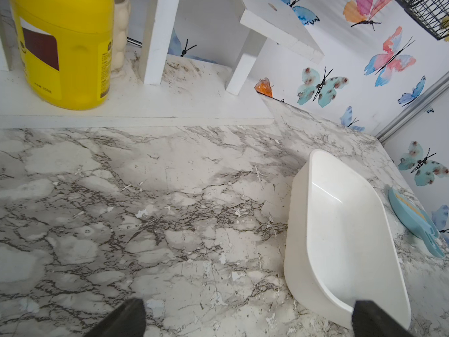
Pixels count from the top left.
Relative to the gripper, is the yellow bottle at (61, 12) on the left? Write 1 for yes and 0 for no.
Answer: 1
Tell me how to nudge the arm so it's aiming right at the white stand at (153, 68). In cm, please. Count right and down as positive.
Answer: (-13.1, -8.2)
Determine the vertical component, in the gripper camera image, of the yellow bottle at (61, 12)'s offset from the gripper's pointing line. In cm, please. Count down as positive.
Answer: -12.1
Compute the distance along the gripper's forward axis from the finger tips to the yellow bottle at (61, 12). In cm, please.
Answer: 14.8
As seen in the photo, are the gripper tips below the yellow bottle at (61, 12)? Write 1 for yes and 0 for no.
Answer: 1
